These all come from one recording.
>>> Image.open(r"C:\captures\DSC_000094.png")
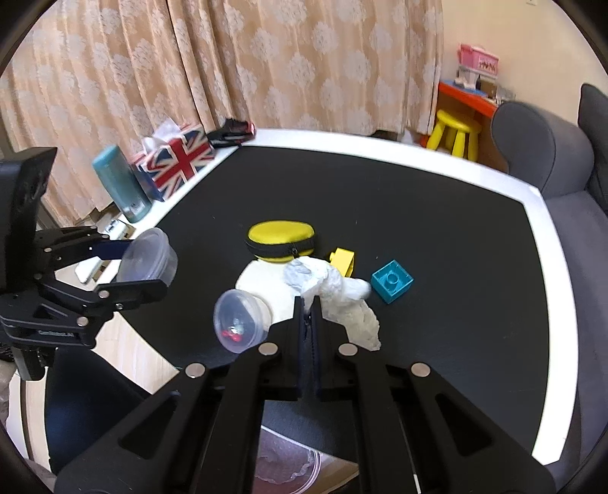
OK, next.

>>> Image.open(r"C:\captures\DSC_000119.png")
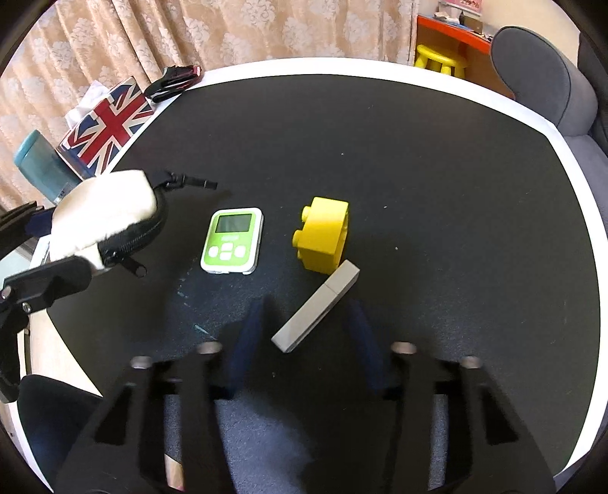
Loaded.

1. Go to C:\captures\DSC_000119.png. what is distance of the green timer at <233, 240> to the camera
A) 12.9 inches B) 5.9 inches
B
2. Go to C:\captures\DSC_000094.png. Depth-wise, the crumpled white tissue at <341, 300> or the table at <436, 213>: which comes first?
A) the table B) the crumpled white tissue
B
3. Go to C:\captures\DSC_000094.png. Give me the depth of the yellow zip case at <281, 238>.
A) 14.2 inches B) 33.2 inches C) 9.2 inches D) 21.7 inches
C
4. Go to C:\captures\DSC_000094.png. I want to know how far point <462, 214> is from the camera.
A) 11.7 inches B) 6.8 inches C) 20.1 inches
A
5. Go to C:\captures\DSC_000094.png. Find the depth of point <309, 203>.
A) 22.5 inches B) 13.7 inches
B
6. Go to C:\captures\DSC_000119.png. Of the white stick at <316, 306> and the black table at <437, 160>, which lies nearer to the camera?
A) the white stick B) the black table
A
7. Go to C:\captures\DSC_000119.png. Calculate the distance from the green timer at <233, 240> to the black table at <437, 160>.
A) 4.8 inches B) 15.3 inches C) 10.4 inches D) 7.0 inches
D
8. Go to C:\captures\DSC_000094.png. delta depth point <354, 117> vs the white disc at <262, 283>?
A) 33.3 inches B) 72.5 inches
A
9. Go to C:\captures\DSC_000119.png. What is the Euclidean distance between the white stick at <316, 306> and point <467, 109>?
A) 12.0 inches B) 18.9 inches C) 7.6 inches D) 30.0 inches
A
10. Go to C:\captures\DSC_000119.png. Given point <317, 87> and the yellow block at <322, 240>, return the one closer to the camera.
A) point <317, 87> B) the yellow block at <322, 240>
B
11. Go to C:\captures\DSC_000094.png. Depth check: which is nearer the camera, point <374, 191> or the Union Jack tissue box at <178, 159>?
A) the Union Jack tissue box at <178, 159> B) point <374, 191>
B
